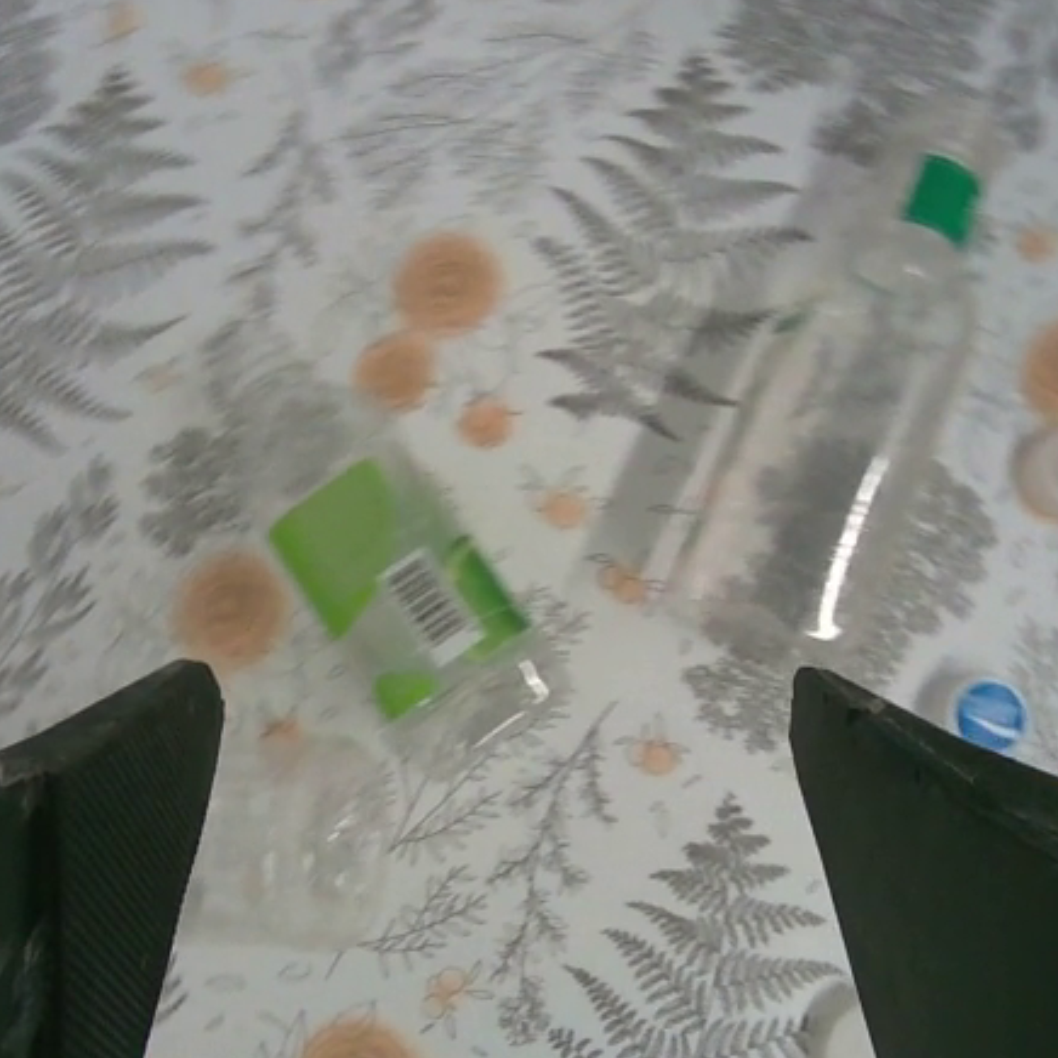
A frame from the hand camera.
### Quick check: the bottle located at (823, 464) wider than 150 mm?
No.

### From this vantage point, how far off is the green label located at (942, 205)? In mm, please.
316

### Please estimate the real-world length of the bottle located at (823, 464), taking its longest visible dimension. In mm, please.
230

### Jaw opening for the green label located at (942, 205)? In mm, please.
21

